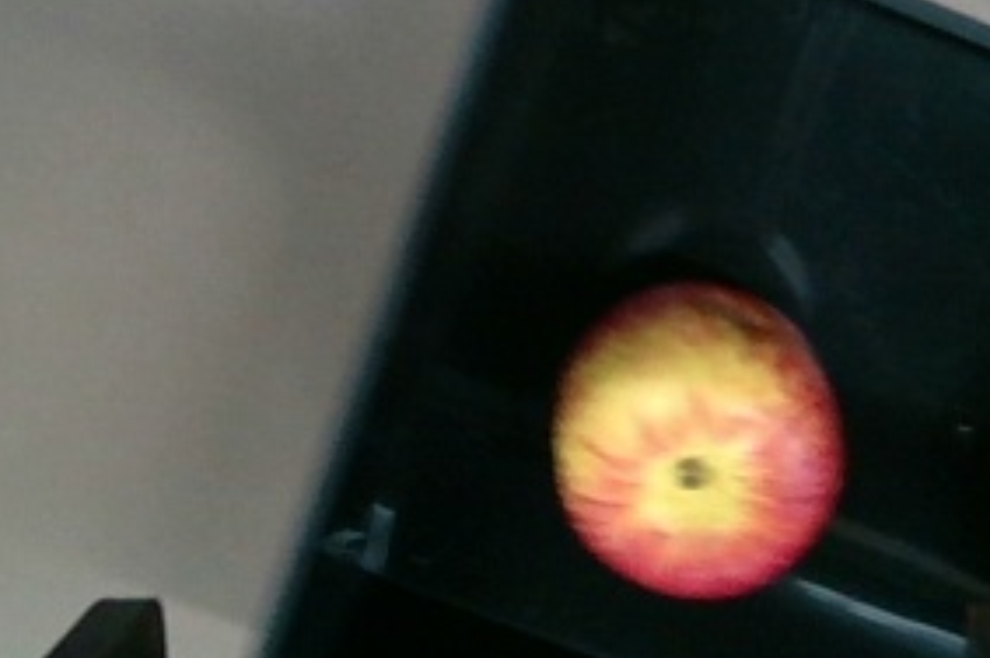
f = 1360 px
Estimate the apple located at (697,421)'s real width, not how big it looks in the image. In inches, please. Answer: 2.8 in
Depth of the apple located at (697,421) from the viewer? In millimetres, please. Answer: 321 mm
